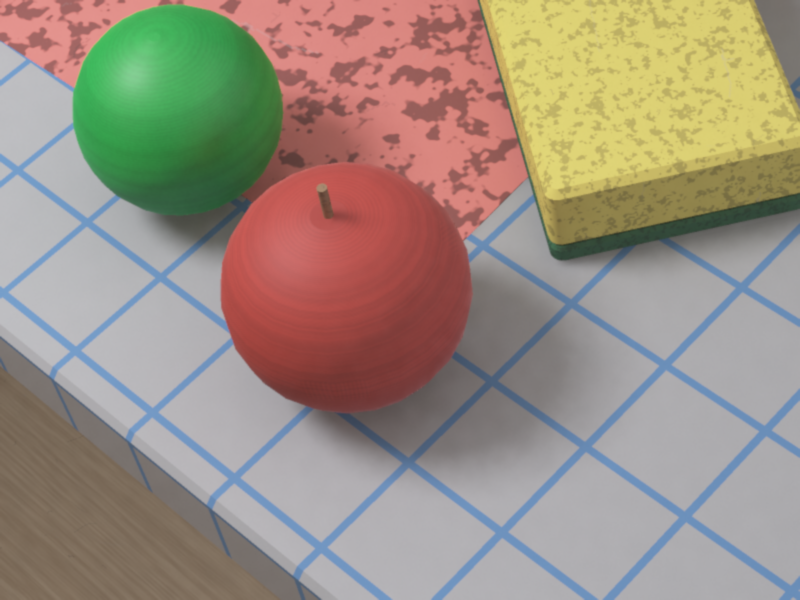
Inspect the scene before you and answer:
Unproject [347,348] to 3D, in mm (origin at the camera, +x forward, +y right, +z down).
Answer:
(452, -12, 11)

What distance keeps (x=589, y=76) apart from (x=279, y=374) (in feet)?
0.396

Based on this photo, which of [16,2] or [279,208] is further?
[16,2]

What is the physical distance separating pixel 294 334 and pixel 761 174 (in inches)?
5.20

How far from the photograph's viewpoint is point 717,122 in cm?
49.7

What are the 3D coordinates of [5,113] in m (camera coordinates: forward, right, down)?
(0.571, -0.117, -0.055)

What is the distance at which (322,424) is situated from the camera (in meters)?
0.491

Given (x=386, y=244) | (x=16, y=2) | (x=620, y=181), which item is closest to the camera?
(x=386, y=244)

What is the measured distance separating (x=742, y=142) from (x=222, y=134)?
0.133 m

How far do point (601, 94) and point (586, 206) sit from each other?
0.033m

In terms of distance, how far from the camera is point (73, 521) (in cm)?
155.8

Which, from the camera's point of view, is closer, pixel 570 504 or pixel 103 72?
pixel 570 504

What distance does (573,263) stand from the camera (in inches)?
20.14

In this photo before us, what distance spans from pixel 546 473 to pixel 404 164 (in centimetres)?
10.9

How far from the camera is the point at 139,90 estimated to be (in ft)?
1.625

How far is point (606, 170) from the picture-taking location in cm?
49.2

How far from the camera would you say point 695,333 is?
19.43 inches

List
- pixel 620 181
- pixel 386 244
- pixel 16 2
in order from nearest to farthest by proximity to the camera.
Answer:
pixel 386 244
pixel 620 181
pixel 16 2

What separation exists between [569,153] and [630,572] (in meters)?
0.110

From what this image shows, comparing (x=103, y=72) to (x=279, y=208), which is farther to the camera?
(x=103, y=72)

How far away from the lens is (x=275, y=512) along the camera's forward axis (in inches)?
18.80

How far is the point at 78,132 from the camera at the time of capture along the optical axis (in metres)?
0.512

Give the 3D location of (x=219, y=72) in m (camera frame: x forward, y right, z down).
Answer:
(0.499, -0.047, -0.059)
